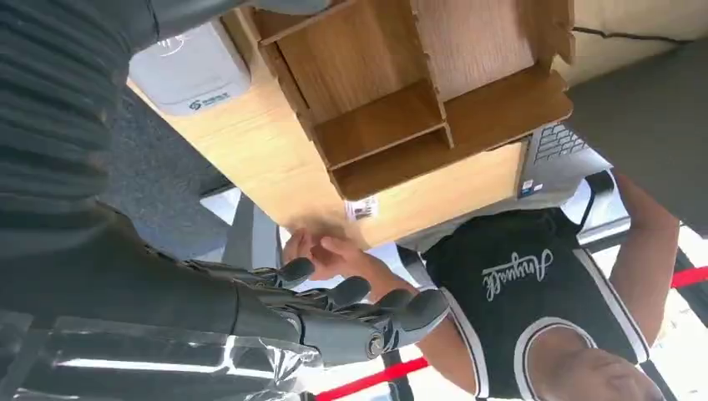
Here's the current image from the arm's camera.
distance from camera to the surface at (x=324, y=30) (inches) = 10.9
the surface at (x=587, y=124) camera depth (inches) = 16.1
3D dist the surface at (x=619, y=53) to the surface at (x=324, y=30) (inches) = 15.1
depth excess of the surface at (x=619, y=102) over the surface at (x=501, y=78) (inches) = 3.9
